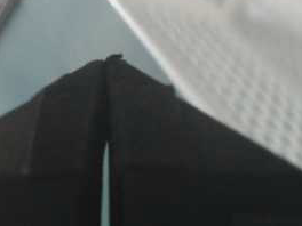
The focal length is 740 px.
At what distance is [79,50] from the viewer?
0.667 m

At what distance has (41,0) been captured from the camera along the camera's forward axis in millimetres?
722

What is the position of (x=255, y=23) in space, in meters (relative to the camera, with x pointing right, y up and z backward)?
(0.074, 0.064, -0.531)

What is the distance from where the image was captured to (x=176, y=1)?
0.502 meters

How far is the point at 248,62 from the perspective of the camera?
0.499 meters

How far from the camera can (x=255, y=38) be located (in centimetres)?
52.3

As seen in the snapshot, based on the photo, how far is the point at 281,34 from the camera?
0.520 meters

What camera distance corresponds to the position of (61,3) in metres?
0.698

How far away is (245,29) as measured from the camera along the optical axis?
52.9 centimetres

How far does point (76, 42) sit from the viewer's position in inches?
26.45
